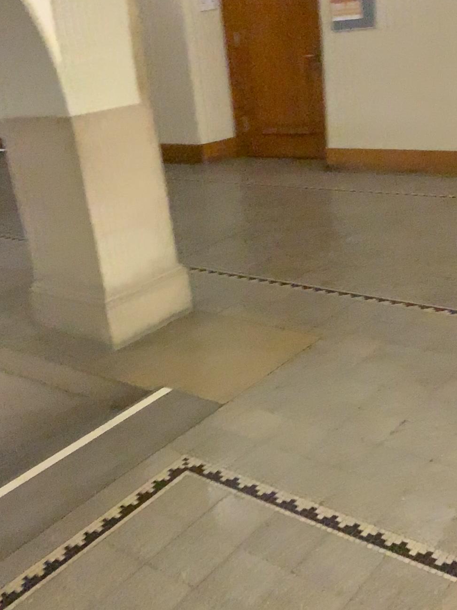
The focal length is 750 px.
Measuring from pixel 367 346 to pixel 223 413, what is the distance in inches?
32.3

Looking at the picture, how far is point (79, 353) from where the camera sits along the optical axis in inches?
152

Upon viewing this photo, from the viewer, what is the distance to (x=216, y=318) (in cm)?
401

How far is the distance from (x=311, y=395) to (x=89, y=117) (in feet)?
5.38

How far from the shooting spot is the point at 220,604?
208 cm

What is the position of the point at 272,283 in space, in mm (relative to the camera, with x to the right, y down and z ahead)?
(264, -129, 4430)

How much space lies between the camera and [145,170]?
12.6 feet

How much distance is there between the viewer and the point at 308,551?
88.0 inches

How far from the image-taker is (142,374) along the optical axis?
11.5ft

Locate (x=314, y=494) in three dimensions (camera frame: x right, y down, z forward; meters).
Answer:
(0.29, 0.63, 2.49)

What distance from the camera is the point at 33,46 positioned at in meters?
3.30

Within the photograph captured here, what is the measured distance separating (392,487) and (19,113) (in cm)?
243

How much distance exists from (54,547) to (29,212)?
78.0 inches

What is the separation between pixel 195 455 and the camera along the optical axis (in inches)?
110

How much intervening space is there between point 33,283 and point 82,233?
641mm

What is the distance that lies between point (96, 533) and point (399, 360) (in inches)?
61.0

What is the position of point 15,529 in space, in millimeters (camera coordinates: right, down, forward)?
(-704, 744, 2487)

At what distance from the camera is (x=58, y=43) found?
10.8ft
